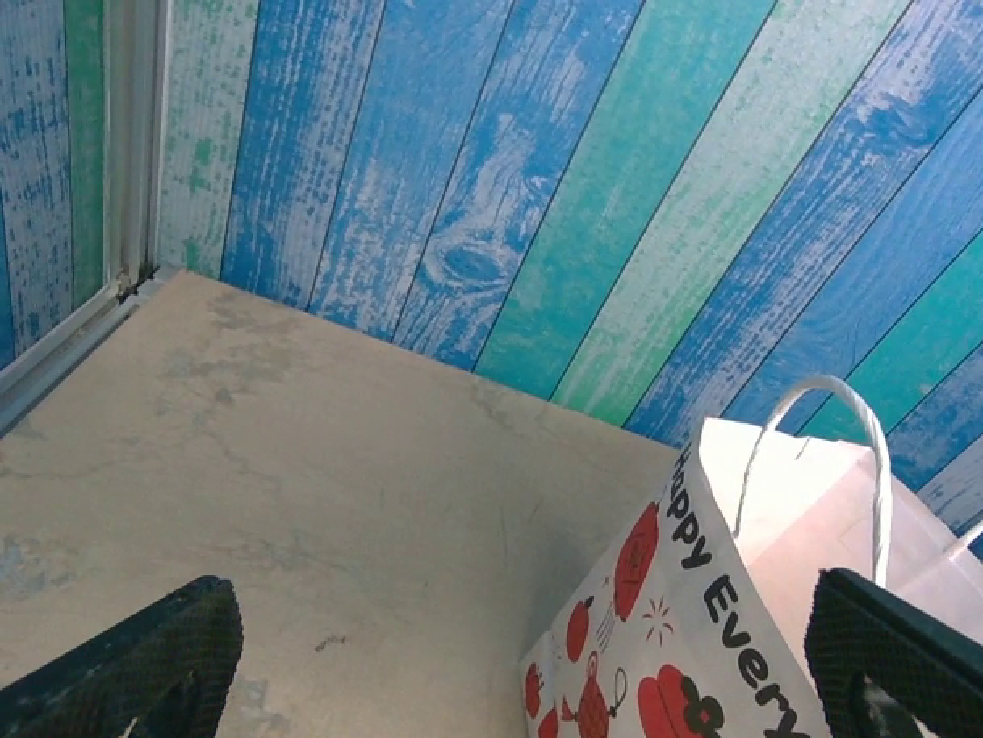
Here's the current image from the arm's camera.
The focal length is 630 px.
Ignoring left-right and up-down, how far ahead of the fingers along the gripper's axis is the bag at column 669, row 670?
11.4cm more.
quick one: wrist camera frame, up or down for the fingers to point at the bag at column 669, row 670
Move the hand down.
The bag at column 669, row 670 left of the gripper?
No.
